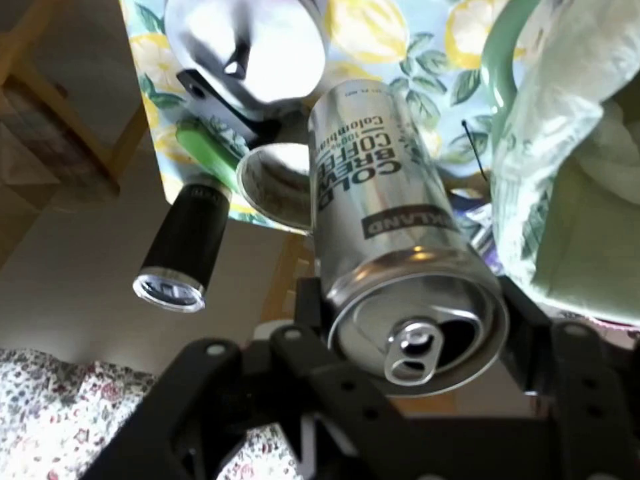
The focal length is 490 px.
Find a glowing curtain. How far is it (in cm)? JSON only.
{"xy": [55, 414], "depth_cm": 129.1}
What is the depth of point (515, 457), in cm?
8.4
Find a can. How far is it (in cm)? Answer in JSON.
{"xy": [387, 194], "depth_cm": 15.2}
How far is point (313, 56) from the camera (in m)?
0.46
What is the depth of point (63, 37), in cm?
150.1
